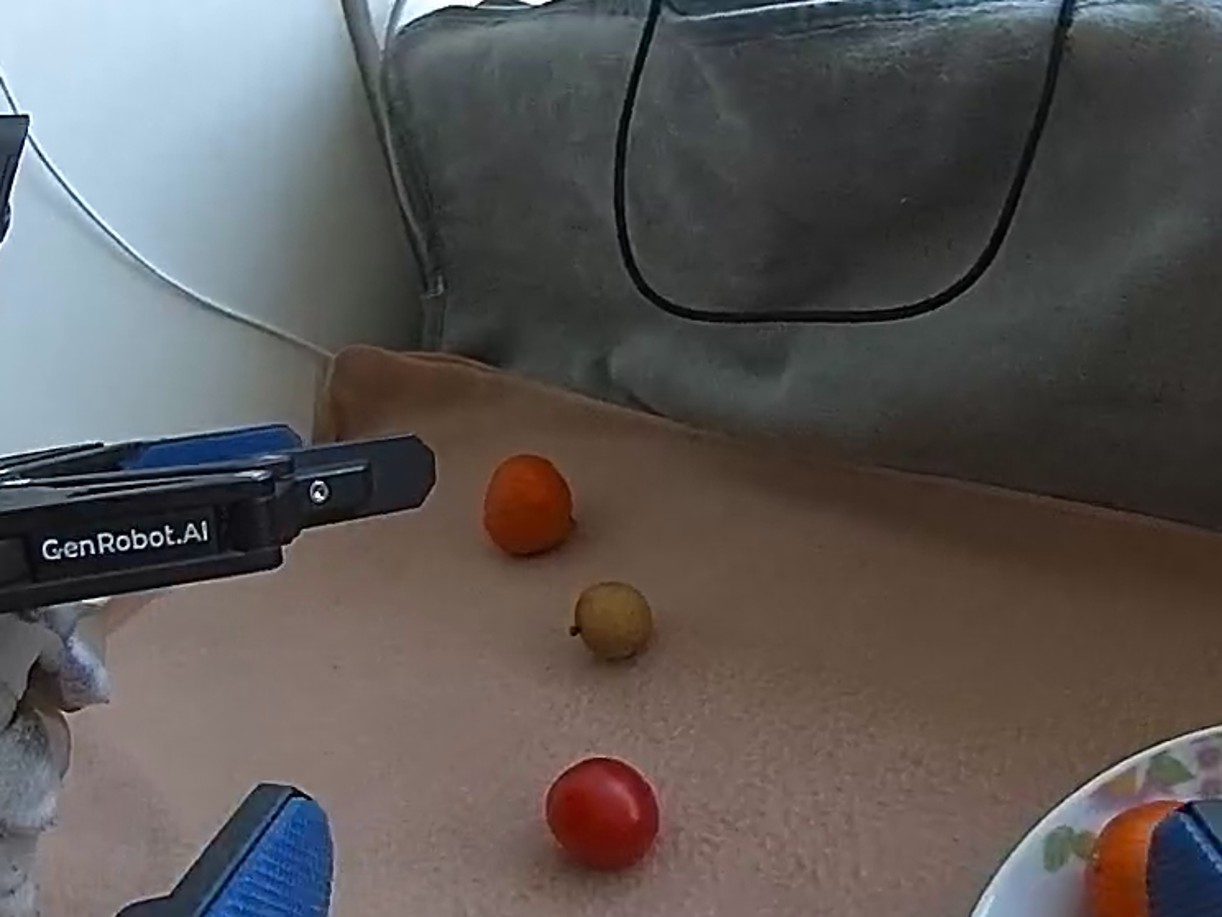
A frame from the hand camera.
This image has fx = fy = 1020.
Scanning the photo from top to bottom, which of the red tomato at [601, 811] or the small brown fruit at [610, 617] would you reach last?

the red tomato

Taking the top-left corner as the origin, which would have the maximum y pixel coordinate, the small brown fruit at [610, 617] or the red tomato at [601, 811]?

the red tomato

